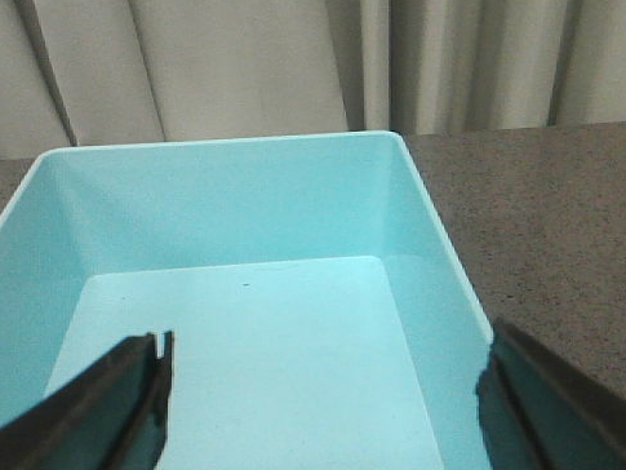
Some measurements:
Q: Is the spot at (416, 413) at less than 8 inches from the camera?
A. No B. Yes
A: A.
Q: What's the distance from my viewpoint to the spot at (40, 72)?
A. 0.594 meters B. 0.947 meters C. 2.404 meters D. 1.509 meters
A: A.
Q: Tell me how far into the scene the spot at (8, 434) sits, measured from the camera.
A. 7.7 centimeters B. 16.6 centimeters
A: A.
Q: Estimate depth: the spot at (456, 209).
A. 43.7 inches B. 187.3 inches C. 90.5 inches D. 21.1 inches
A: D.
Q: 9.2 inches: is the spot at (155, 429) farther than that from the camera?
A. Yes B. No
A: B.
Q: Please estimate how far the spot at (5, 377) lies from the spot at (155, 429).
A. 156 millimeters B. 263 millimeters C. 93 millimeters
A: B.
